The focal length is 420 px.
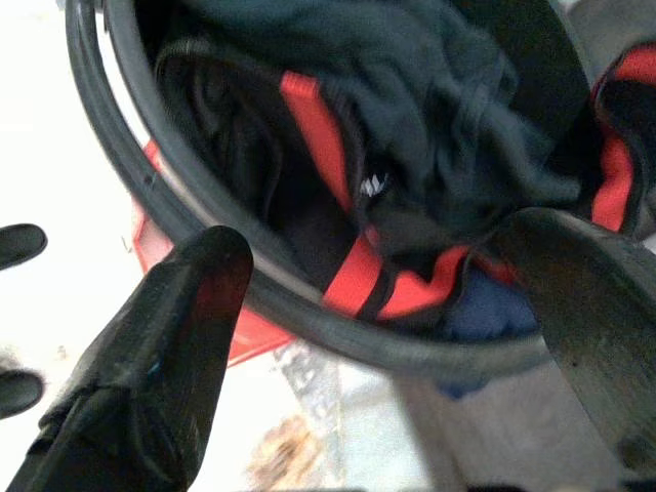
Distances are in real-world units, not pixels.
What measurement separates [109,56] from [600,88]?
23.5 cm

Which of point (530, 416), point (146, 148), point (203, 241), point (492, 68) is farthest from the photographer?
point (530, 416)

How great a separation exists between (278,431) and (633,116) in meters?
0.769

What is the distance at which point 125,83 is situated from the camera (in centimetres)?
15.9

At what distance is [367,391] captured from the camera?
880mm

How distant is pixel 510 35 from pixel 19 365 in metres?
0.809

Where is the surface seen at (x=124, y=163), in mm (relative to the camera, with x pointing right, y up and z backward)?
(-74, 29, -152)

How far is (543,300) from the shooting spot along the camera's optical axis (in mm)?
92

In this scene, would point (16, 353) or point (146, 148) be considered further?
point (16, 353)

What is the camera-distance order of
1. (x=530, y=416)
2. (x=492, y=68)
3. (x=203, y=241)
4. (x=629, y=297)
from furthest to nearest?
(x=530, y=416) > (x=492, y=68) > (x=203, y=241) > (x=629, y=297)

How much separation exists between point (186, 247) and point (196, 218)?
73 millimetres

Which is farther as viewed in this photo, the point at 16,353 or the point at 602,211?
the point at 16,353

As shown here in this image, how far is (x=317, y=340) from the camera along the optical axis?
6.03 inches

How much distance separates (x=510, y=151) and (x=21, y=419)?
31.05 inches

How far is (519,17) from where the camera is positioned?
30.8 centimetres

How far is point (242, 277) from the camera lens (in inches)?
3.90

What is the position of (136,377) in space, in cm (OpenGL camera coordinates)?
(-2.5, -1.8, -5.5)

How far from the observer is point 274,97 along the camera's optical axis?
0.179 metres

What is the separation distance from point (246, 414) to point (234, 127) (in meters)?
0.707

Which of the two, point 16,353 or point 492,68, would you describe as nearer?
point 492,68

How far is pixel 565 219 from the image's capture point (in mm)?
83

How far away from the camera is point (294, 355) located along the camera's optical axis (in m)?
0.848

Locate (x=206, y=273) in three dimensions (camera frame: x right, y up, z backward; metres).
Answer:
(-0.022, -0.006, -0.075)
